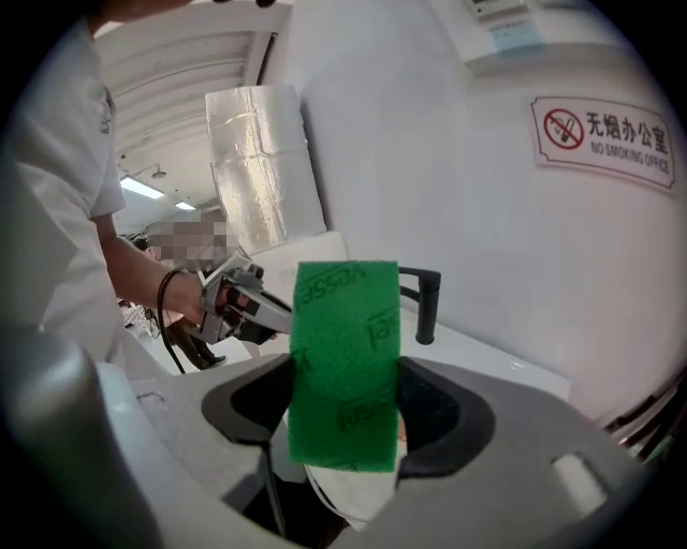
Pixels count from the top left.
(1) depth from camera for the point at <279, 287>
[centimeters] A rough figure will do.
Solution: 55 centimeters.
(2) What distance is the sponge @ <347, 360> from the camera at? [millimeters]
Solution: 98 millimeters.
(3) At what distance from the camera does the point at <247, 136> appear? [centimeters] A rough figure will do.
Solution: 43 centimeters.
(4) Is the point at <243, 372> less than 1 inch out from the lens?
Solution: Nope.
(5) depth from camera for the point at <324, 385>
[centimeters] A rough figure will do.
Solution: 9 centimeters.
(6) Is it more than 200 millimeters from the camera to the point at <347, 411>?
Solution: Nope.
